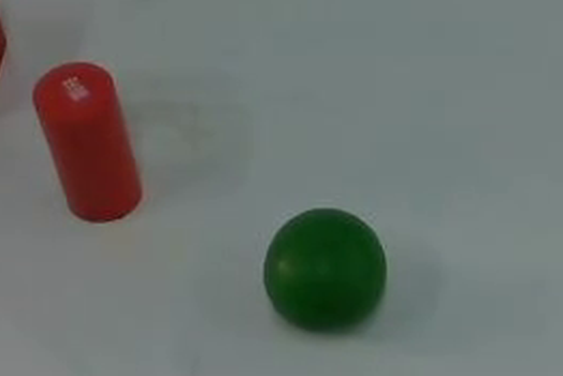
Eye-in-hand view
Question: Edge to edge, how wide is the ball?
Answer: 43 mm

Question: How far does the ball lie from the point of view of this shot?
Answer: 456 mm

